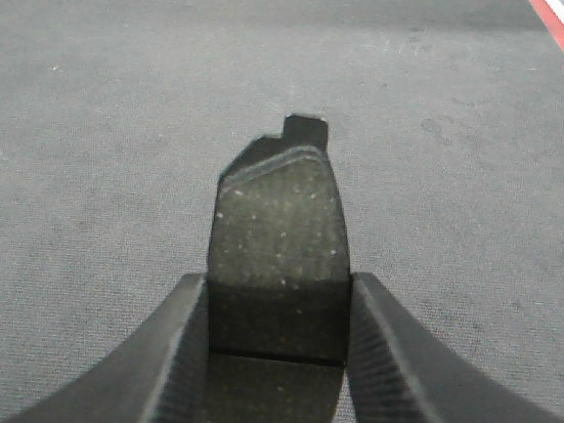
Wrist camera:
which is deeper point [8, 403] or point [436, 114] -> My answer is point [436, 114].
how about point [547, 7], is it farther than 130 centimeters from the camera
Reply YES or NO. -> NO
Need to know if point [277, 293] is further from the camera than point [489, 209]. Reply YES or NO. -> NO
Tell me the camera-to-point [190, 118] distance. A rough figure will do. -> It's about 51 centimeters away.
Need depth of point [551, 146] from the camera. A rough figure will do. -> Roughly 49 centimeters from the viewpoint.
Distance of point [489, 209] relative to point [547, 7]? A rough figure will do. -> They're about 45 centimeters apart.
